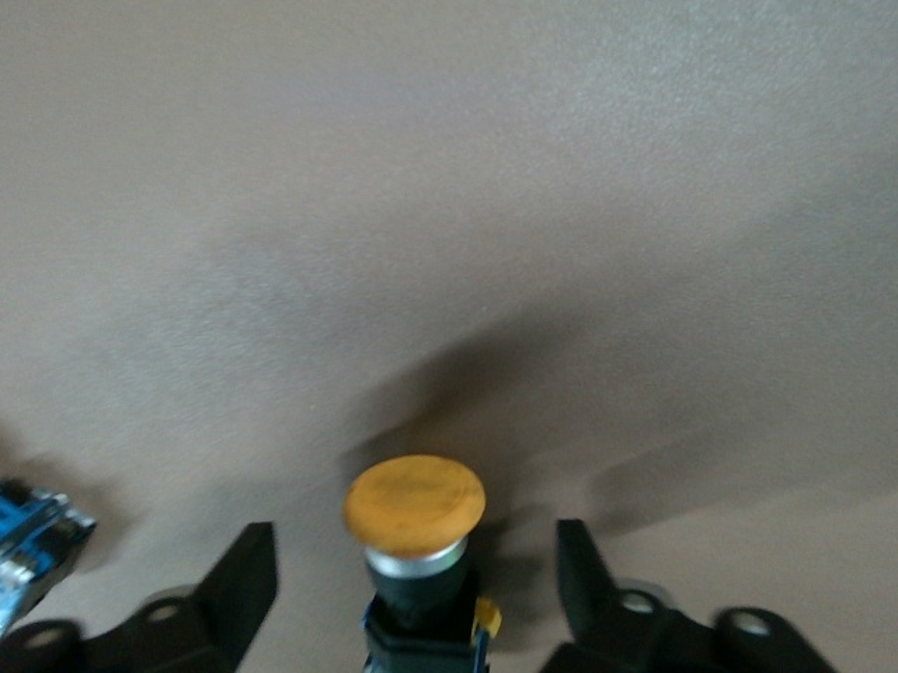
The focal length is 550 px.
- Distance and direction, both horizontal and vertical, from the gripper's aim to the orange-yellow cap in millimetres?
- Left by 0 mm, up by 18 mm
